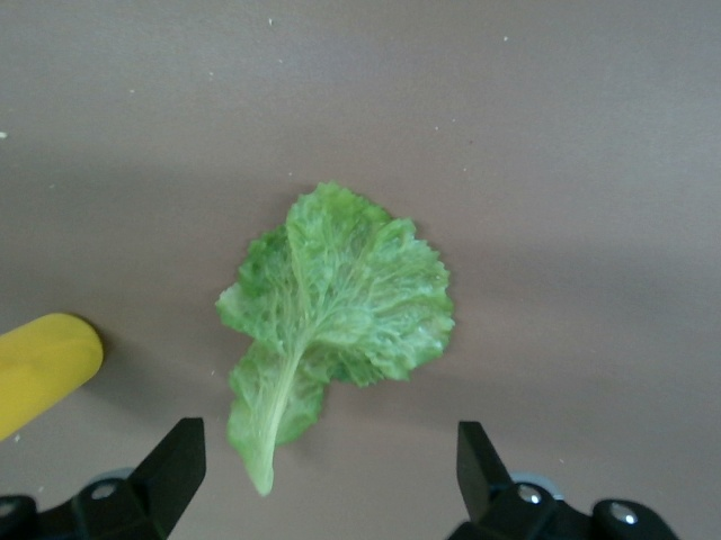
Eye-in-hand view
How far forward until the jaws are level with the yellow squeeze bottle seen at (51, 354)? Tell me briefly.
74 millimeters from the fingertips.
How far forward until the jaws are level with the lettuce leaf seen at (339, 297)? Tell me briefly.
68 millimeters from the fingertips.
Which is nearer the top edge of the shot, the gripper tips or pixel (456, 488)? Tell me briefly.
The gripper tips are closer to the top edge than pixel (456, 488).
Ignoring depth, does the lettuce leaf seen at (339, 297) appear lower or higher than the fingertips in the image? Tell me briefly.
In the image, the lettuce leaf seen at (339, 297) appears higher than the fingertips.
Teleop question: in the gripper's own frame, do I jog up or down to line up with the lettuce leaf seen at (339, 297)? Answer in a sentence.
It's up.
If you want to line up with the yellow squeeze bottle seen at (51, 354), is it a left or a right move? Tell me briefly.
Left, that's it.
